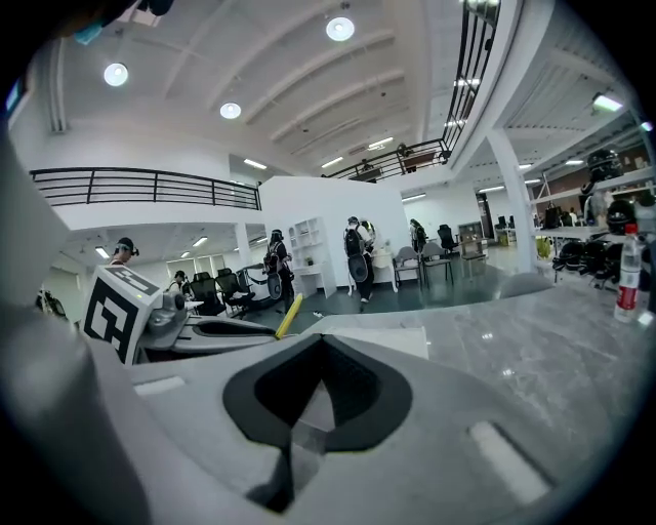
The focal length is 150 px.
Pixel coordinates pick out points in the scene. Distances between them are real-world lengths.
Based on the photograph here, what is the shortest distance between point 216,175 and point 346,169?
4.209m

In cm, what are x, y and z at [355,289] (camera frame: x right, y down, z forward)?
(63.6, 67.7, 336.4)

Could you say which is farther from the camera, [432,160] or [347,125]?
[347,125]

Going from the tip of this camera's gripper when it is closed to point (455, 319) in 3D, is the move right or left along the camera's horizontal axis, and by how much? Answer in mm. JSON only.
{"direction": "right", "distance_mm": 431}

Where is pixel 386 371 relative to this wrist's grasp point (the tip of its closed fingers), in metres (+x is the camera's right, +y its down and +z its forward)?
(0.034, -0.002, -0.048)

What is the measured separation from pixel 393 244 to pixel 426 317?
9.315 feet

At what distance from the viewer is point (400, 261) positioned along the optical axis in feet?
9.431

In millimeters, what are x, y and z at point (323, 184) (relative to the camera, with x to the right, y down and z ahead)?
(-76, -1854, 3595)

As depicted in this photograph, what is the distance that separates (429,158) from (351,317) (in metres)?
5.558

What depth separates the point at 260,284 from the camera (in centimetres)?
353.0

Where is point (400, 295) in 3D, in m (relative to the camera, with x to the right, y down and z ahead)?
(1.300, 0.646, 2.540)

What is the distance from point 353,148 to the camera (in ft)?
19.361

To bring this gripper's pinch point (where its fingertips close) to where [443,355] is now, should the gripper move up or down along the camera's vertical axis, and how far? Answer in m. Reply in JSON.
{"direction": "down", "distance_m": 0.179}

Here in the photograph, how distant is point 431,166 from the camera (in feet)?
12.884

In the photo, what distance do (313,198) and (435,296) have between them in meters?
3.383

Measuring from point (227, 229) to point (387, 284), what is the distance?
475.5 cm

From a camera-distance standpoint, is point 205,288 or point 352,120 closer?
point 205,288

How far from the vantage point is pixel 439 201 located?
418.0 cm

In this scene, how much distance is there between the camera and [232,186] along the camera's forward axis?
4.057m

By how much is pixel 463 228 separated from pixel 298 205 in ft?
16.930

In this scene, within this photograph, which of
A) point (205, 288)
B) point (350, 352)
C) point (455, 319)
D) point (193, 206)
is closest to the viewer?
point (350, 352)

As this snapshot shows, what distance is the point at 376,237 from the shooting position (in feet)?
10.537

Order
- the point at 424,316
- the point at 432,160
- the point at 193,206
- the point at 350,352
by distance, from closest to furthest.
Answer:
the point at 350,352
the point at 424,316
the point at 193,206
the point at 432,160

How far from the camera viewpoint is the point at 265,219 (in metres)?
4.558

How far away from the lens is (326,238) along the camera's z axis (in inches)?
146.97

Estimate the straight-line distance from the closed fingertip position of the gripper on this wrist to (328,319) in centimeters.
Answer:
61.3

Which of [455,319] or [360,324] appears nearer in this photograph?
[455,319]
